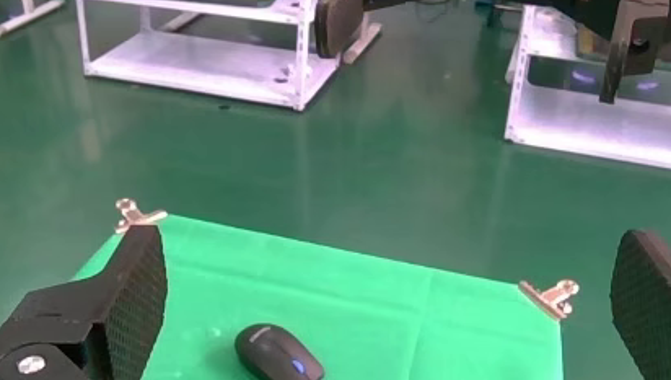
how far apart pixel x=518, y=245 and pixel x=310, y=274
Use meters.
Looks like 1.27 meters.
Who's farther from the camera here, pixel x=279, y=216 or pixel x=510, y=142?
Looks like pixel x=510, y=142.
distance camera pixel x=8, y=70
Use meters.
Somewhere near 2.83 meters.
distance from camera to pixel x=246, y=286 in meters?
About 0.83 meters from the camera.
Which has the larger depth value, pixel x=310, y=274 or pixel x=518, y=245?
Pixel x=518, y=245 is further.
